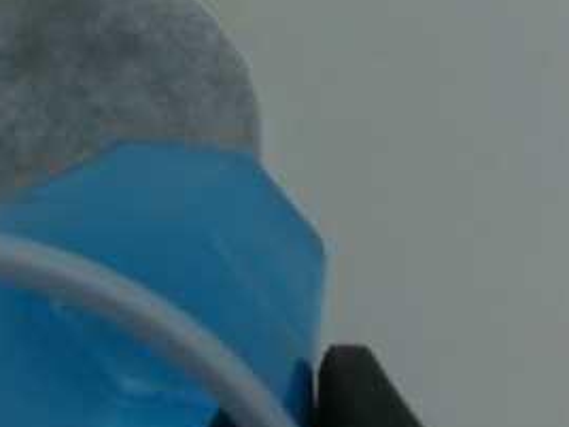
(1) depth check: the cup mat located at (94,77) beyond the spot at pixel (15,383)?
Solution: yes
